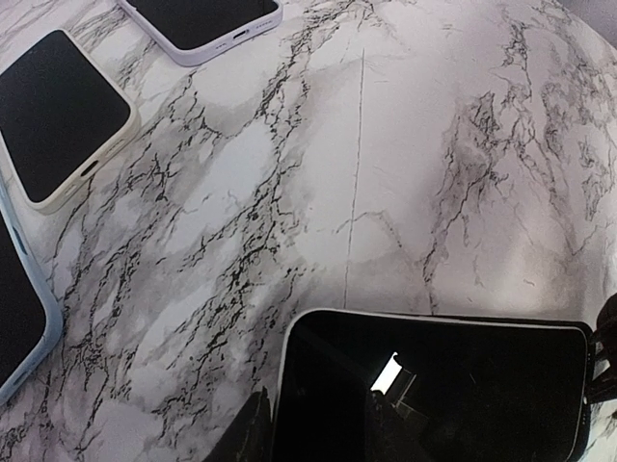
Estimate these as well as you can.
Which way, left or right, is the wrong direction to pan the camera to centre the cream case located at (58, 115)?

right

Which side of the photo is the pale lilac case located at (203, 19) not on, right or left?

right

Pulling the cream case located at (58, 115) toward the side edge of the photo it's closest to: left or right?

left

